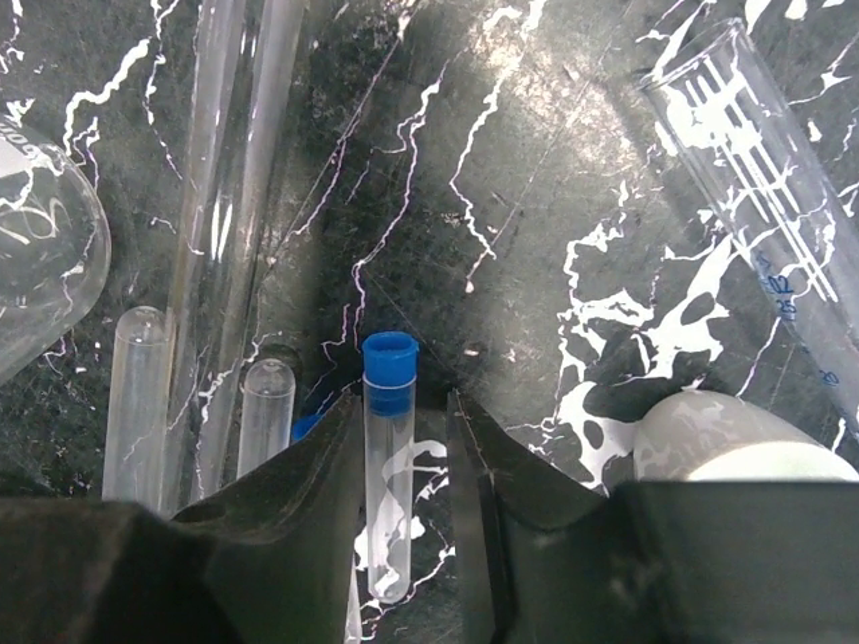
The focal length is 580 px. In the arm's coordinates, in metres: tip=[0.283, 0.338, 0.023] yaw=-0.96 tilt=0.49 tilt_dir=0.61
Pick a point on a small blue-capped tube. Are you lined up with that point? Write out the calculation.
Small blue-capped tube: pixel (389, 348)
Going straight down, the gripper lands at: (382, 396)
Error right in the image ≈ 0.003 m
Error up in the image ≈ 0.014 m
Image right, in the arm's axes = (cos(yaw), sin(yaw)) = (cos(-0.96), sin(-0.96)) = (0.574, -0.819)
Image up, in the arm's axes = (-sin(yaw), cos(yaw)) = (0.819, 0.574)
Move = error right * image right + error up * image up = 0.003 * (0.574, -0.819) + 0.014 * (0.819, 0.574) = (0.013, 0.006) m
New position = tip + move = (0.283, 0.338) + (0.013, 0.006) = (0.296, 0.344) m
Distance to move = sqrt(0.013^2 + 0.006^2) = 0.014 m
Lined up (within 0.02 m)? 0.014 < 0.02, so yes
